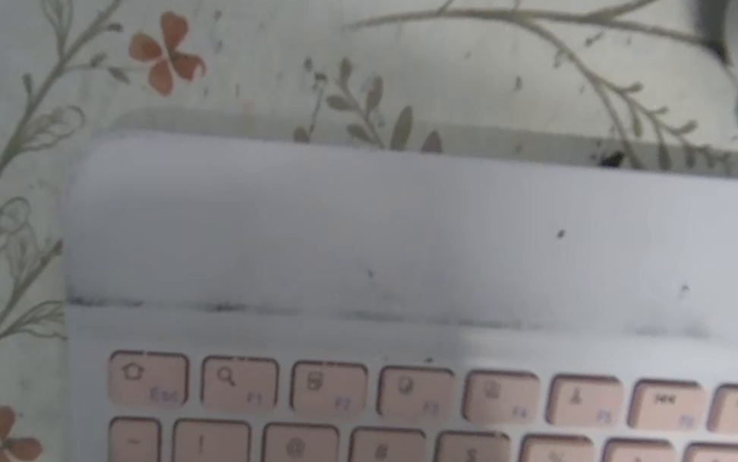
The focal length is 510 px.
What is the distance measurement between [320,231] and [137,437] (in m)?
0.050

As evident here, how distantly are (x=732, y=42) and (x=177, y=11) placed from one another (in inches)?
3.67

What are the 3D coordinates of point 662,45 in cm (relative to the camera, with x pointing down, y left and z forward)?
(-3.0, -5.1, 10.9)

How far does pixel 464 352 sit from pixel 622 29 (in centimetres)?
6.1

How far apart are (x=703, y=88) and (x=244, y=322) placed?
9.4cm

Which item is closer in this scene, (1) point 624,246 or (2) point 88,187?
(2) point 88,187

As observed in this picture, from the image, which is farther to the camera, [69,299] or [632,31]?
[632,31]

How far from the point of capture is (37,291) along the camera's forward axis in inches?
3.33

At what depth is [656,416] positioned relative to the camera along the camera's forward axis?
110 mm

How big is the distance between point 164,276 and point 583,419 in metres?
0.086

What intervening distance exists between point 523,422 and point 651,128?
0.187 ft

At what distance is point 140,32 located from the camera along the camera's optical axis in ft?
0.286

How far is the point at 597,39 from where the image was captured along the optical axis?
4.18 inches

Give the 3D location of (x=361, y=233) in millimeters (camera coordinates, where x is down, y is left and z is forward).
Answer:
(1, 2, 95)

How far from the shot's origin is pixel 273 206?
0.299ft

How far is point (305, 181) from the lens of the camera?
9.2 cm

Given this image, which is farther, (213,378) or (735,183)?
(735,183)

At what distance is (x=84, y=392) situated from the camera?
0.278ft

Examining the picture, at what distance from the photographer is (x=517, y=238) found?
4.01 inches

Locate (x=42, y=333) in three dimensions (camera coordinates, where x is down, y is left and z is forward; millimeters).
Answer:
(17, 61, 85)

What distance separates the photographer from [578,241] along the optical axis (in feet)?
0.343
